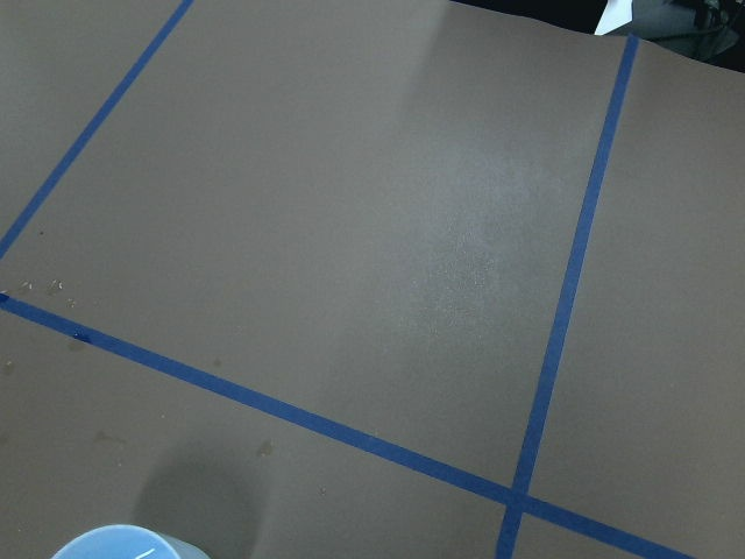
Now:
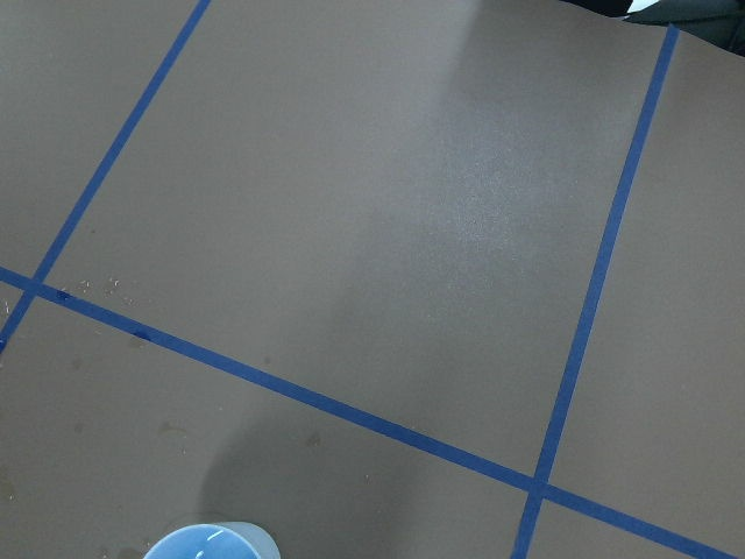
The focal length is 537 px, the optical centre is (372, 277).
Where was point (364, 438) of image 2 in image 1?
[322, 446]
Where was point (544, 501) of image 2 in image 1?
[524, 515]
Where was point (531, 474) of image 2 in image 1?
[509, 485]
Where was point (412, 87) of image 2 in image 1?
[377, 94]
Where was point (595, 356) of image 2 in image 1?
[574, 355]
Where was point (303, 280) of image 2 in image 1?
[260, 279]
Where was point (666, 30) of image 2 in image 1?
[626, 39]
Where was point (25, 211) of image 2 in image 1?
out of view
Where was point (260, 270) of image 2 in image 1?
[214, 270]
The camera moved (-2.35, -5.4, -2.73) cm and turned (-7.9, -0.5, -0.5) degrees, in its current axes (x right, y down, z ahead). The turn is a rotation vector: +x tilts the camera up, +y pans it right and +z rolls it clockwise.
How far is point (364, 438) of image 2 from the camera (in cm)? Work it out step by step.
Same point in image 1: (322, 446)
Lens distortion: small
Corrected for the turn = (322, 446) rotated by (7.9, 0.5, 0.5) degrees = (327, 367)
Disparity in y = 367 − 438 = -71 px
Pixels from centre = 367 − 277 = 90 px
Depth = (focal length × move down − pixels from centre × move ahead) / disparity = (537 × (-5.4) − 90 × (-2.73)) / (-71) = (-2899.8 − (-245.7)) / (-71) = -2654.1 / (-71) = 37.4 cm
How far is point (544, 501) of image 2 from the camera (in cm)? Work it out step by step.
Same point in image 1: (524, 515)
Lens distortion: small
Corrected for the turn = (524, 515) rotated by (7.9, 0.5, 0.5) degrees = (520, 433)
Disparity in y = 433 − 501 = -68 px
Pixels from centre = 433 − 277 = 156 px
Depth = (focal length × move down − pixels from centre × move ahead) / disparity = (537 × (-5.4) − 156 × (-2.73)) / (-68) = (-2899.8 − (-425.88)) / (-68) = -2473.92 / (-68) = 36.4 cm
